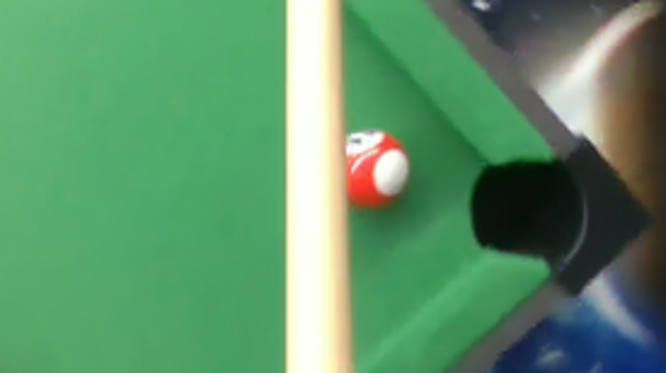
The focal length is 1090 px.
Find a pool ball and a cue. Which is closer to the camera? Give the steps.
Pool ball: pixel (376, 156), depth ≈ 34.1 cm
Cue: pixel (318, 294), depth ≈ 16.9 cm
Depths: 16.9 < 34.1
Closer: cue
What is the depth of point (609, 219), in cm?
35.9
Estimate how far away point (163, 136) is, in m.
0.355
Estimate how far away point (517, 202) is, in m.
0.387
